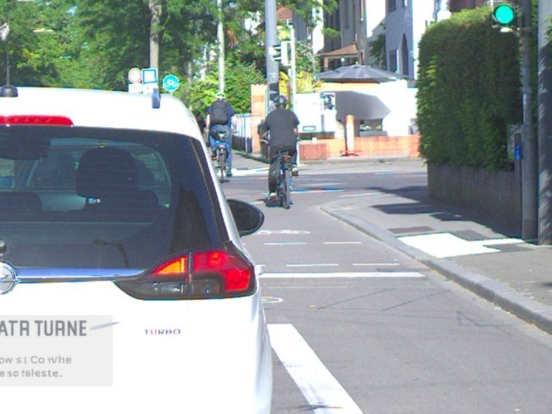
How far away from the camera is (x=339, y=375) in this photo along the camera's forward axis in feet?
48.1

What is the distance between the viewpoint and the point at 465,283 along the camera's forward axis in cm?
2208

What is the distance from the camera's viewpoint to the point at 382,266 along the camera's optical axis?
79.0 feet

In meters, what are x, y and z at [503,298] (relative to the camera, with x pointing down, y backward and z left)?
(0.74, -20.46, -1.86)

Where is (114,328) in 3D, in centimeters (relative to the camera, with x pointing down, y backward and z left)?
(37, -767, 50)

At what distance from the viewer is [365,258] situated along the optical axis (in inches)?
999

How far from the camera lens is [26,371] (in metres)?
7.87

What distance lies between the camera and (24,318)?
300 inches

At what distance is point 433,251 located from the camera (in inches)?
1024

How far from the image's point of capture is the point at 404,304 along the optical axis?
19.8 meters

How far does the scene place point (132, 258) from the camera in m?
7.67

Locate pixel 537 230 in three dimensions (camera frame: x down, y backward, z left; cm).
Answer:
(26, -2824, -295)
